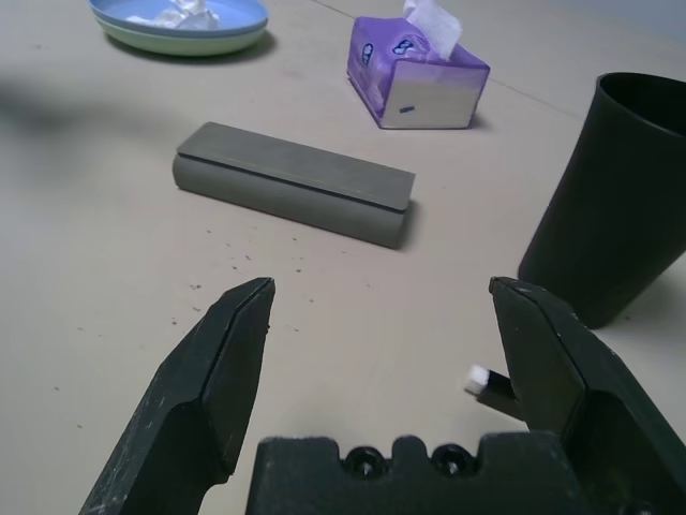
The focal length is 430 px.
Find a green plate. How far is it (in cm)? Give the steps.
Location: (161, 42)
Edges: (108, 35), (254, 43)
Size in the image = sqrt((254 - 108)^2 + (43 - 35)^2) = 146 px
True size: about 14.5 cm
Depth = focal length * true size / size in the image = 430 * 14.5 / 146 = 42.7 cm
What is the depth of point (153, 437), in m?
0.068
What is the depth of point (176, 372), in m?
0.082
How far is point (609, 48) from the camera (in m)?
0.714
